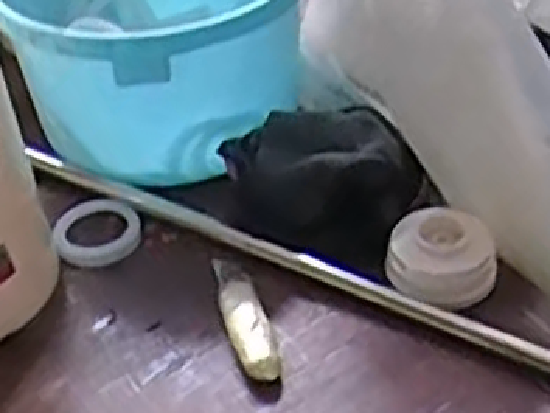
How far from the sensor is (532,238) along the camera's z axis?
684 mm

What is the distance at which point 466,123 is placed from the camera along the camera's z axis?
26.53 inches

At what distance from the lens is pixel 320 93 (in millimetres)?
828

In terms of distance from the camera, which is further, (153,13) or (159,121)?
(153,13)

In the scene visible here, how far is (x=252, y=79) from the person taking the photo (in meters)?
0.746

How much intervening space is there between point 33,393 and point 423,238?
25.5 cm

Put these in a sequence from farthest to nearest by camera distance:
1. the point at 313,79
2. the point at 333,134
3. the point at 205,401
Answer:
the point at 313,79
the point at 333,134
the point at 205,401

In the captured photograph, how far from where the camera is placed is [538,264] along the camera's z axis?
68.7 cm

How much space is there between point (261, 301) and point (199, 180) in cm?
13.7

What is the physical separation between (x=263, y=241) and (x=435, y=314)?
12.9cm

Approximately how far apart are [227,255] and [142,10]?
0.263 m

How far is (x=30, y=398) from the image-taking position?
632mm

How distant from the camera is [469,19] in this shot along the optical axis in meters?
0.652

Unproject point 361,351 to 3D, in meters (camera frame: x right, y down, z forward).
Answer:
(0.052, 0.088, 0.640)

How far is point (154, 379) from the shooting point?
633 mm

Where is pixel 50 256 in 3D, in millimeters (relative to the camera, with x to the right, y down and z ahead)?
(-144, 33, 696)

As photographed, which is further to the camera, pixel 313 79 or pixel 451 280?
pixel 313 79

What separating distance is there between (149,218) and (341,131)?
0.482ft

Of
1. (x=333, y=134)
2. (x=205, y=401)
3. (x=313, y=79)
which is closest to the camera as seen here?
(x=205, y=401)

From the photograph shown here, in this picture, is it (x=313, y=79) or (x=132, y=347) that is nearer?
(x=132, y=347)

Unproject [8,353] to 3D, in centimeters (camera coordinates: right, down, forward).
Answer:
(-16.3, 9.0, 66.3)

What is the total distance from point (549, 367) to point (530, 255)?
9.6 centimetres

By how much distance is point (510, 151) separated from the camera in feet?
2.217
